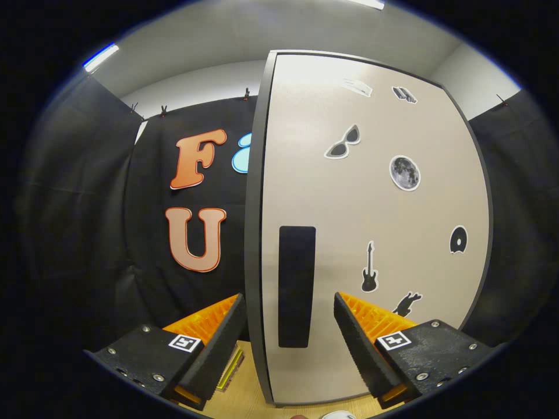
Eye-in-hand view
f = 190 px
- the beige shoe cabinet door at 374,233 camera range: 203 millimeters
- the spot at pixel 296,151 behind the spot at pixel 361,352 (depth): 156 millimeters
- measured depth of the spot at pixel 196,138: 844 millimeters
